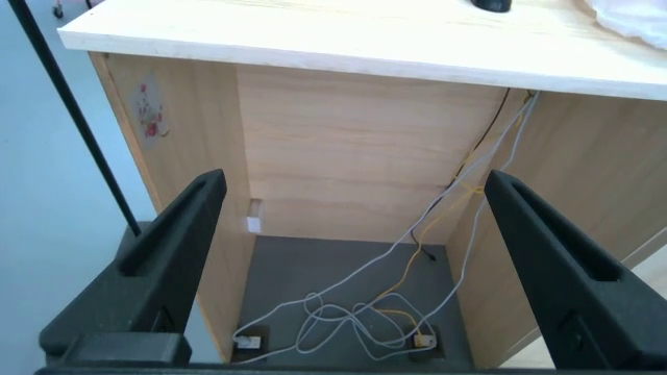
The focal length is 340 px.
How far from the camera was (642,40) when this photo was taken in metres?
0.43

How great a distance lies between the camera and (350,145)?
1.00 m

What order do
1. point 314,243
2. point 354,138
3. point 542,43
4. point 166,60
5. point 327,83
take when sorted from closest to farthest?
point 542,43, point 166,60, point 327,83, point 354,138, point 314,243

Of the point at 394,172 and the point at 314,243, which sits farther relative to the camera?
the point at 314,243

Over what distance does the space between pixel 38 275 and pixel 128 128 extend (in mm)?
1101

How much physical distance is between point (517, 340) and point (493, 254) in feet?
0.75

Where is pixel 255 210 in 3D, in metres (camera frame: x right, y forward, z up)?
(-0.241, 1.110, -0.047)

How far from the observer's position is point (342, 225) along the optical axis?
4.119 feet

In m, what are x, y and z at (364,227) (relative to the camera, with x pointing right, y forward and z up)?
(0.112, 1.265, -0.113)

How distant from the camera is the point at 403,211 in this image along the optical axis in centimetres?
120.0

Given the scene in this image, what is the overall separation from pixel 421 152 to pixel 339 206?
0.33 metres

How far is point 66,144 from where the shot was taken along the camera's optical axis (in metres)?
1.45

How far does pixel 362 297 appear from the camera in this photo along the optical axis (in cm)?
117.3

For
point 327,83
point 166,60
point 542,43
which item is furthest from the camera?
point 327,83

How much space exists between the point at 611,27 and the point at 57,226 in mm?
1603

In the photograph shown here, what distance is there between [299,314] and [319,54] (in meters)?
0.95

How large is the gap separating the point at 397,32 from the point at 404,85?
521 millimetres

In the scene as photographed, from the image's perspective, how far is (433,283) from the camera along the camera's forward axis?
4.020ft

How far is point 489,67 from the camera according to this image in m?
0.33

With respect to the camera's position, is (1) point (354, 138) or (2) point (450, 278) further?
(2) point (450, 278)

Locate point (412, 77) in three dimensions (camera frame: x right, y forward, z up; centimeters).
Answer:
(7.5, 33.4, 11.2)

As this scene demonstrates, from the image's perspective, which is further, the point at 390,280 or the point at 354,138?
the point at 390,280

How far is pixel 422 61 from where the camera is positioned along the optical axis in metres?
0.33
